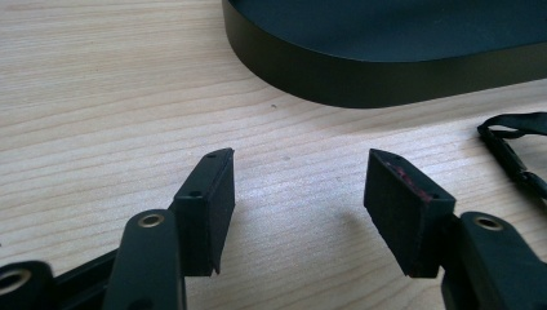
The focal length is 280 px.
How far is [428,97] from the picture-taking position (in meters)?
0.143

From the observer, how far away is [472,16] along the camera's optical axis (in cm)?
18.3

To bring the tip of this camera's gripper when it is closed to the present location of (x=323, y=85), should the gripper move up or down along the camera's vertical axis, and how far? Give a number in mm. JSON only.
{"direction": "up", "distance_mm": 40}

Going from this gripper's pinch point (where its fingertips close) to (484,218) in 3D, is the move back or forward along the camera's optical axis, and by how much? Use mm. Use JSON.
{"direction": "back", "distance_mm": 50}

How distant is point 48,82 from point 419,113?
19.4cm

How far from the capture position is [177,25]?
0.574 ft

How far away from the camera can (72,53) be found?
15.9 centimetres

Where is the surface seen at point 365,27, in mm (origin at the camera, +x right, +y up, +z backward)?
(57, 80, -174)

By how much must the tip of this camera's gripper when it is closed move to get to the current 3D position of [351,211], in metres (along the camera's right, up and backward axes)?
(0.022, -0.015, 0.000)

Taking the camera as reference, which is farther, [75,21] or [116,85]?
[75,21]

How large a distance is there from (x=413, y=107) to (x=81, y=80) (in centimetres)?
17.4

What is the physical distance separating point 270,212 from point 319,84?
0.209ft

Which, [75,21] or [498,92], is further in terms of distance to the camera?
[75,21]

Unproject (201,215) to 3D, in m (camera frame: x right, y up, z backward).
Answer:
(-0.017, -0.014, -0.068)

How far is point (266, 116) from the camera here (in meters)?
0.138

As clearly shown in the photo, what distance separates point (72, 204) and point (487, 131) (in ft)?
0.607

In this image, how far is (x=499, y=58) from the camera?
0.128 meters

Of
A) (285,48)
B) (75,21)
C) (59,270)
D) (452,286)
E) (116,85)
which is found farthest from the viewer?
(75,21)

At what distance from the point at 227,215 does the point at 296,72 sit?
76mm

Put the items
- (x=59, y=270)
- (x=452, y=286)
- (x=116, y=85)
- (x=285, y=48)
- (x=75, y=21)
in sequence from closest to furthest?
(x=452, y=286)
(x=59, y=270)
(x=285, y=48)
(x=116, y=85)
(x=75, y=21)

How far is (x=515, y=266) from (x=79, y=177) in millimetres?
144

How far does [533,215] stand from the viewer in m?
0.114

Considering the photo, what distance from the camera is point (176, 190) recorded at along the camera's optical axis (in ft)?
0.382

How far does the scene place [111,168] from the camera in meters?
0.121

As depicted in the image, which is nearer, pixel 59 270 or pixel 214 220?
pixel 214 220

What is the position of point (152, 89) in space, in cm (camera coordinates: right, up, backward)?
(-6.3, 3.4, -14.6)

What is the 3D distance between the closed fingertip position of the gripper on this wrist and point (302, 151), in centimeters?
1.7
